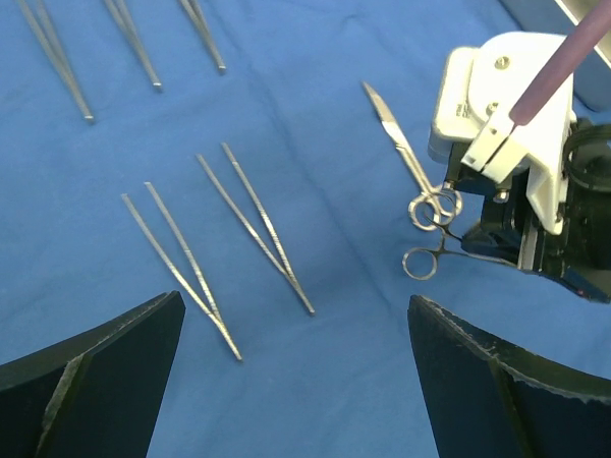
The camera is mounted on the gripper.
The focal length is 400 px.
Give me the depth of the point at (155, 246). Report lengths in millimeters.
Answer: 261 millimeters
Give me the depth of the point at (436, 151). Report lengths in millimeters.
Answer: 157 millimeters
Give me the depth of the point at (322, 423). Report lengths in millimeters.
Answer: 267 millimeters
